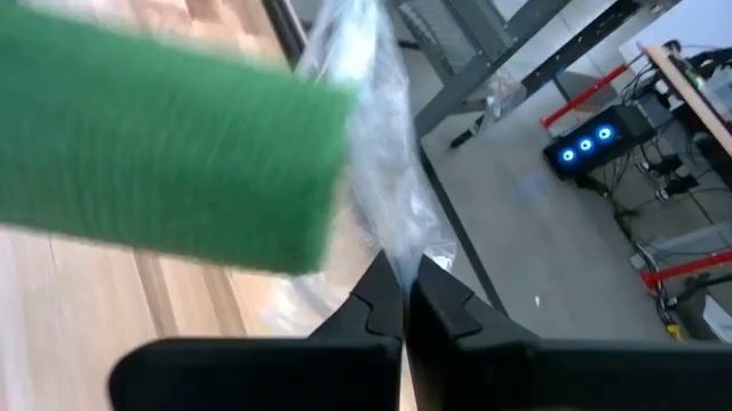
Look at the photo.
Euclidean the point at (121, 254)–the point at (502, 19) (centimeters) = 120.4
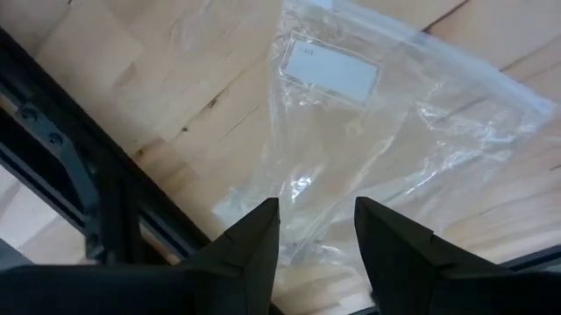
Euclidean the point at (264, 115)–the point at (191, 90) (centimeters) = 5.1
